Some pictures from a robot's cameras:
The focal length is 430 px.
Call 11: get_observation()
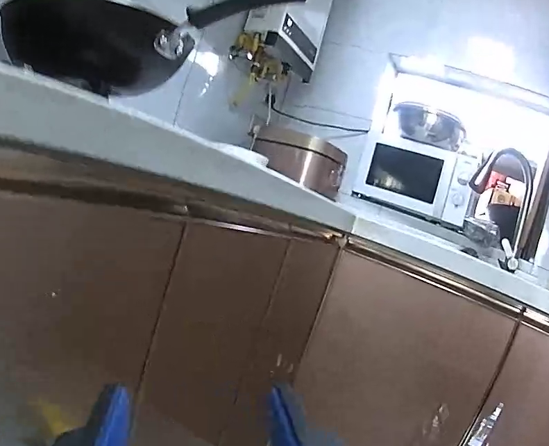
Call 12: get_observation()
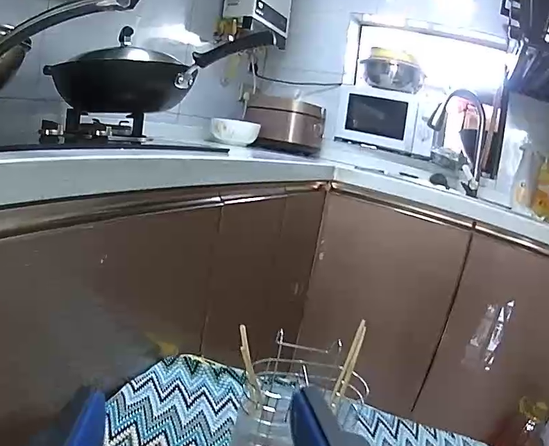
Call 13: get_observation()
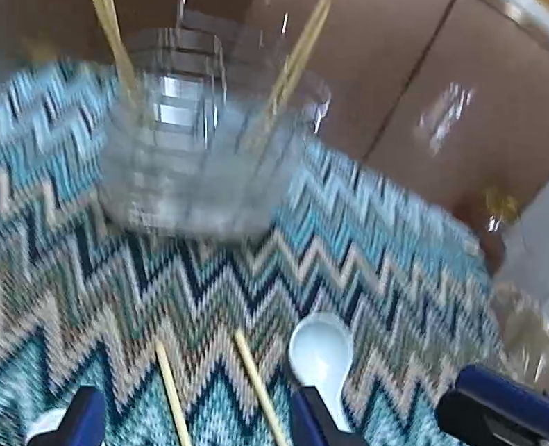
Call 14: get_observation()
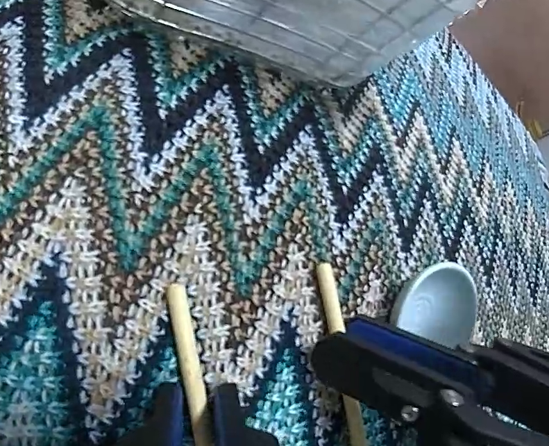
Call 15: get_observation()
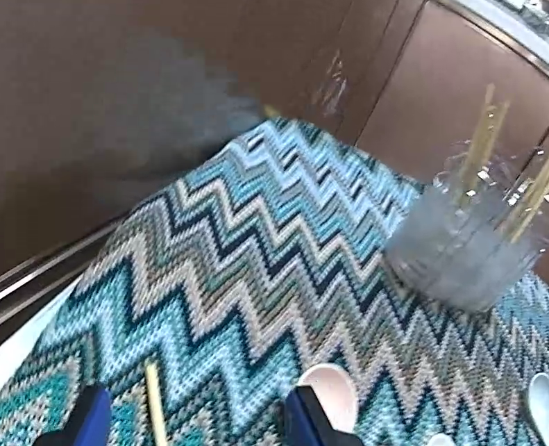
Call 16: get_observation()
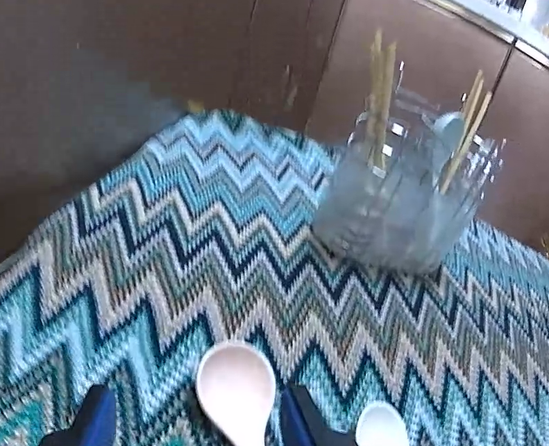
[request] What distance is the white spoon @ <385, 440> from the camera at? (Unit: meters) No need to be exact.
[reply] Estimated at 0.2 metres.
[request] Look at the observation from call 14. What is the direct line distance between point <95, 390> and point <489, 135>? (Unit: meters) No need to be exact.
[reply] roughly 0.3 metres
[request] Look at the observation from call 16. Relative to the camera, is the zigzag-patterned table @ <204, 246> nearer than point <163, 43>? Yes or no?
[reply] Yes
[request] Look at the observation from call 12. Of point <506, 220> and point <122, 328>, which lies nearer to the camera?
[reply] That would be point <122, 328>.
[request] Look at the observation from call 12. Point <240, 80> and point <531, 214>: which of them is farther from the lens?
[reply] It would be point <240, 80>.
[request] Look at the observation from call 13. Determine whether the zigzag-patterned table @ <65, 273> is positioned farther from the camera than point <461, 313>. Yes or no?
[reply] No
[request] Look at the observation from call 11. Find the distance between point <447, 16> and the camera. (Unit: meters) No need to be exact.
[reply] Estimated at 1.5 metres.
